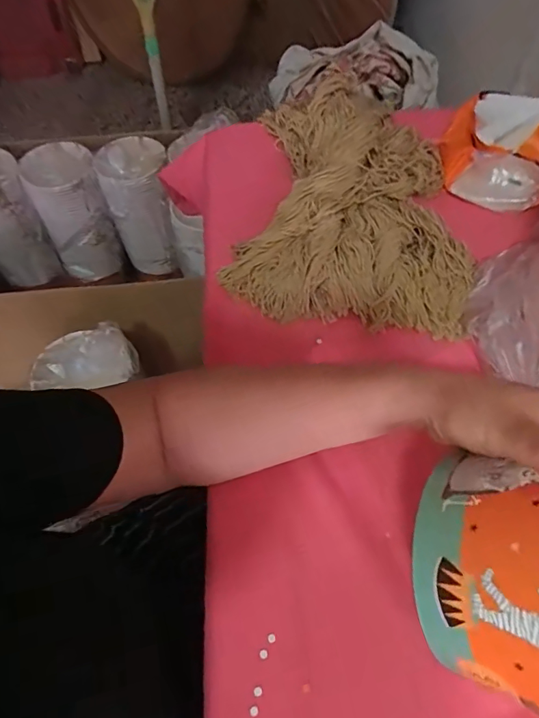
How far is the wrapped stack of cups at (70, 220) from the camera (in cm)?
115.5
